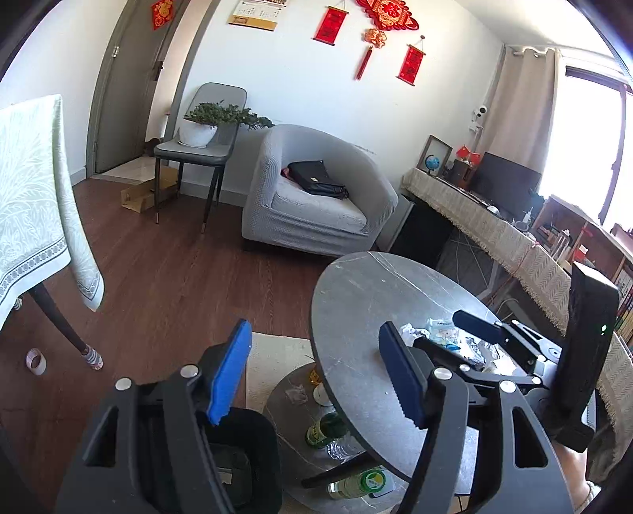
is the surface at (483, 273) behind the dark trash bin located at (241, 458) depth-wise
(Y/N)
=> Y.
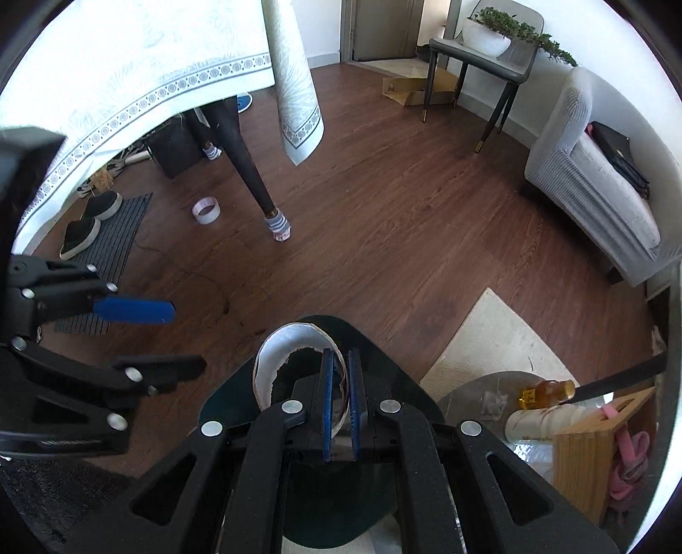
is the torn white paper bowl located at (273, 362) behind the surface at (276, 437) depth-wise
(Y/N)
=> Y.
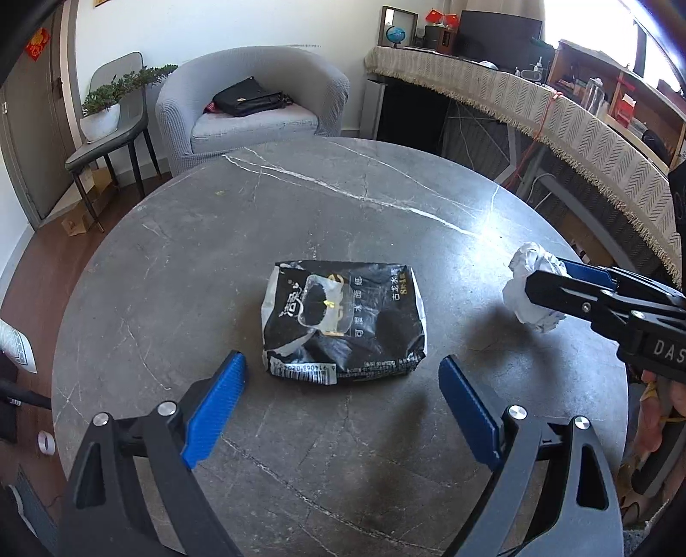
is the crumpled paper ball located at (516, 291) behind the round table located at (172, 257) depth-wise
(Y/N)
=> N.
